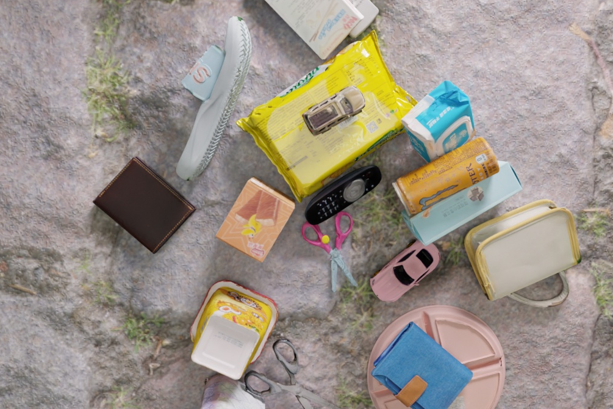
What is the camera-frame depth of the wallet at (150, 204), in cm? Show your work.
Edge pixels: (114, 177), (175, 231)
Physical span parallel to the image plane ≈ 12.4 cm
Span in pixels = √((175 - 114)² + (231 - 177)²) = 81 px
Focal length ≈ 560 px
Distance = focal length × physical span / span in pixels = 560 × 12.4 / 81 = 85.7 cm
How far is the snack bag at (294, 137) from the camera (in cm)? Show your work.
Edge pixels: (236, 125), (375, 31)
Physical span parallel to the image plane ≈ 24.9 cm
Span in pixels = √((375 - 236)² + (125 - 31)²) = 168 px
Distance = focal length × physical span / span in pixels = 560 × 24.9 / 168 = 83.0 cm
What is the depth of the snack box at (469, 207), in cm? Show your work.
Edge pixels: (409, 230), (516, 175)
Physical span parallel to the image plane ≈ 18.4 cm
Span in pixels = √((516 - 409)² + (230 - 175)²) = 120 px
Distance = focal length × physical span / span in pixels = 560 × 18.4 / 120 = 85.9 cm
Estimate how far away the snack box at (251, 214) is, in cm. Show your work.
Edge pixels: (274, 189), (238, 250)
Physical span parallel to the image plane ≈ 10.5 cm
Span in pixels = √((274 - 238)² + (250 - 189)²) = 71 px
Distance = focal length × physical span / span in pixels = 560 × 10.5 / 71 = 82.8 cm
